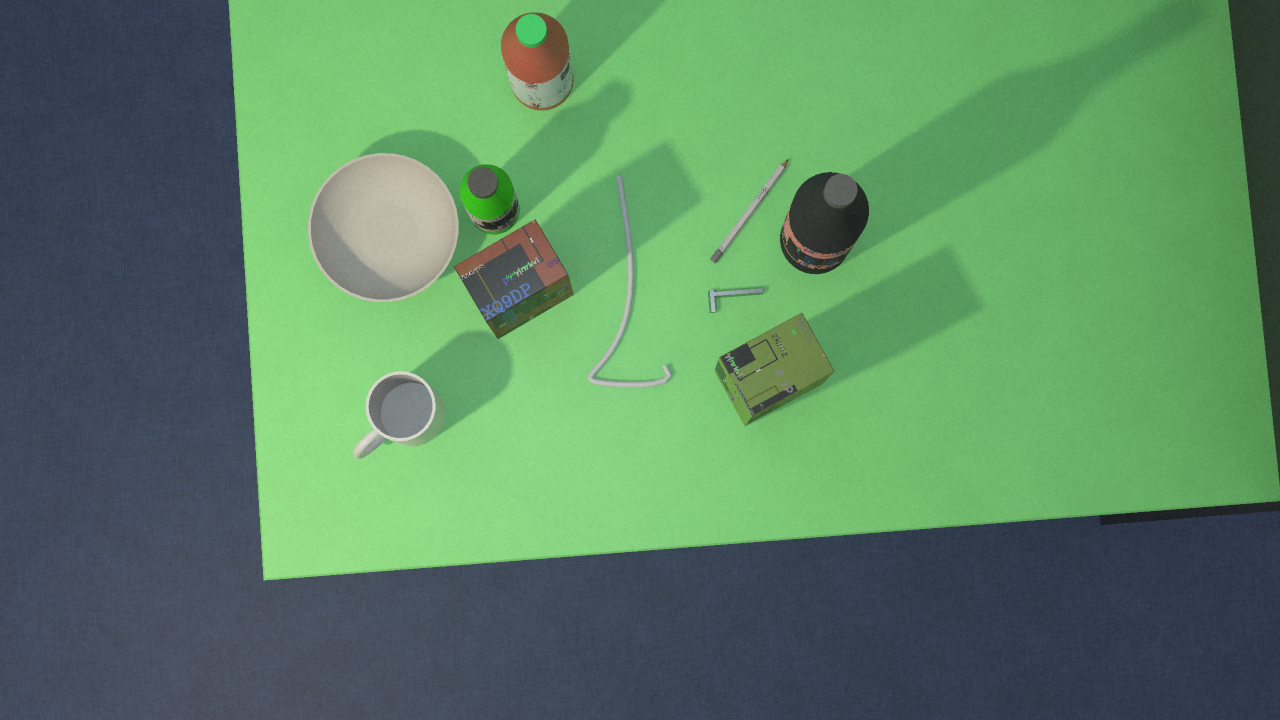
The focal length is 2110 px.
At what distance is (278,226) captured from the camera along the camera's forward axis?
226.0 cm

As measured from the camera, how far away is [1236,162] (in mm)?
2264

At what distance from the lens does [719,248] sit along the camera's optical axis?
224.9 cm

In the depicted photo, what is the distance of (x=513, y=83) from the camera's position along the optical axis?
2.194m

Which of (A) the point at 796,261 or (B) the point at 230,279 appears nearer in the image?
(A) the point at 796,261

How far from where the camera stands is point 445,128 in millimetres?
2270

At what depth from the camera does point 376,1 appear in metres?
2.283

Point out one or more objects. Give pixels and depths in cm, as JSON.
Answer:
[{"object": "bottle", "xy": [537, 60], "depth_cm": 209.8}, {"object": "mug", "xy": [401, 412], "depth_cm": 223.7}]

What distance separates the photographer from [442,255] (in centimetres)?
223.1

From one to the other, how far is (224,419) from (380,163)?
1014mm

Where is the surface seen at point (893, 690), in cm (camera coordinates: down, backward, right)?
(48.5, -309.7, 37.2)

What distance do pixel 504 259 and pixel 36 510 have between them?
1322mm

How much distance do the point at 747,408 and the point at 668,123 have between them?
361 millimetres

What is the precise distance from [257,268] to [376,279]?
130 mm

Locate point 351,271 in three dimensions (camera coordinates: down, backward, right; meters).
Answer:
(-0.094, -2.240, -0.306)

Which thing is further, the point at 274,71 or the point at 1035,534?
the point at 1035,534

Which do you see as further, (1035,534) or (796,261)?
(1035,534)

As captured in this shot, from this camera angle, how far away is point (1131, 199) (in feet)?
7.415
